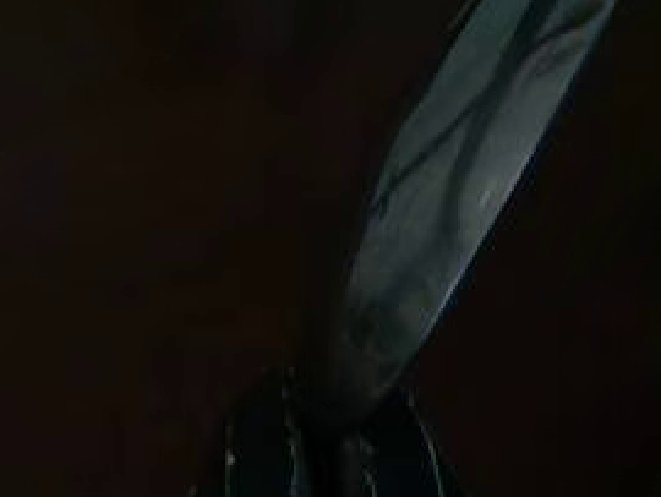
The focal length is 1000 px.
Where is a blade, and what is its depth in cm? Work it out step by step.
Position in the image: (493, 99)
Edges: (436, 72), (545, 133)
Size in the image = √((545 − 436)² + (133 − 72)²) = 125 px
True size ≈ 1.0 cm
Distance from the camera = focal length × true size / size in the image = 1000 × 1.0 / 125 = 8.0 cm
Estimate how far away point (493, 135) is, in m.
0.078
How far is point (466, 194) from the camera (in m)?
0.078
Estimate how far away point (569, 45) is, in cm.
7.9
